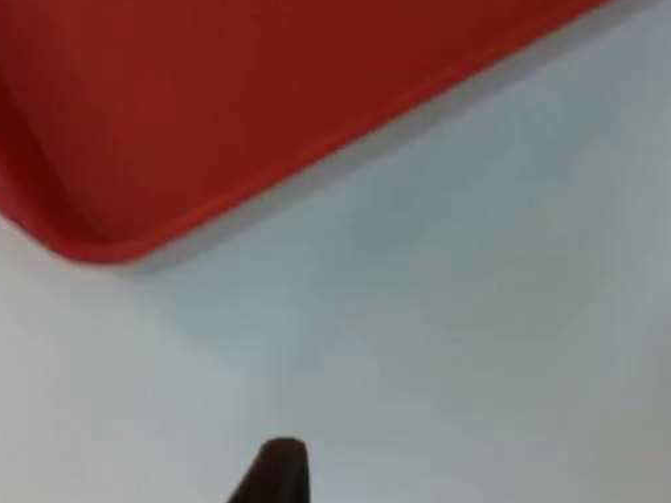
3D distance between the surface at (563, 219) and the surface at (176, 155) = 137 millimetres
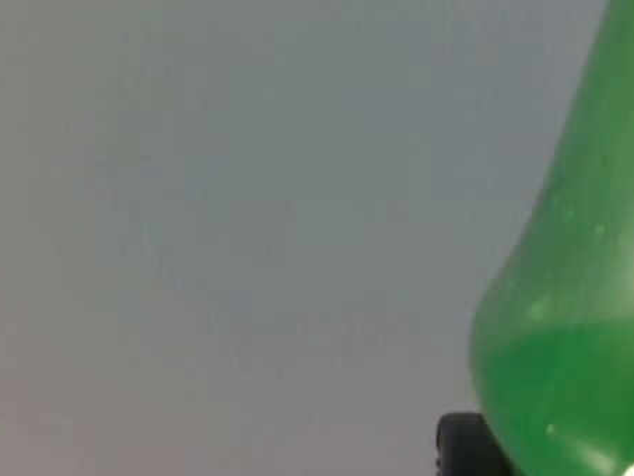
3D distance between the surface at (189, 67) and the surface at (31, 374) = 94 millimetres
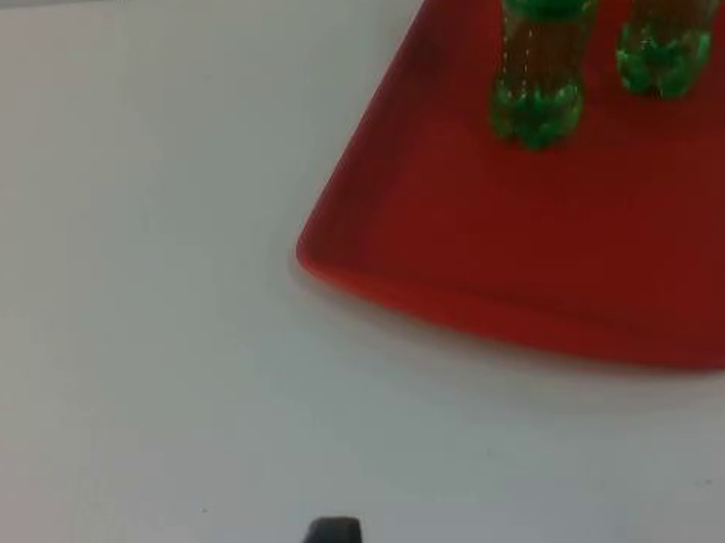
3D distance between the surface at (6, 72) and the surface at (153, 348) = 284 millimetres
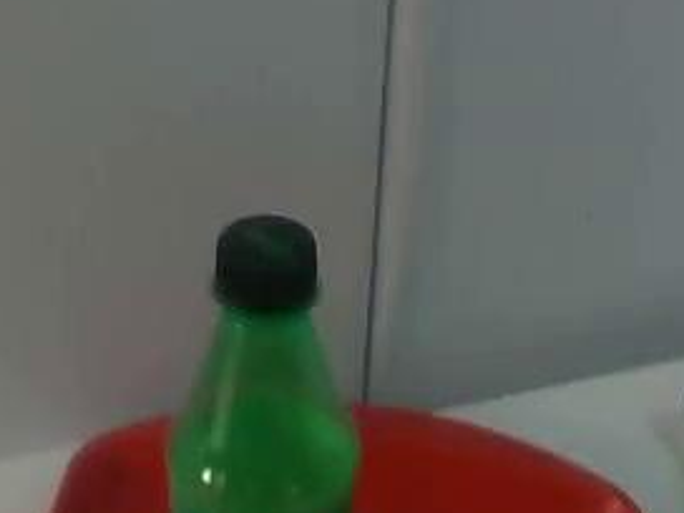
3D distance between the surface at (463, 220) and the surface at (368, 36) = 117 millimetres
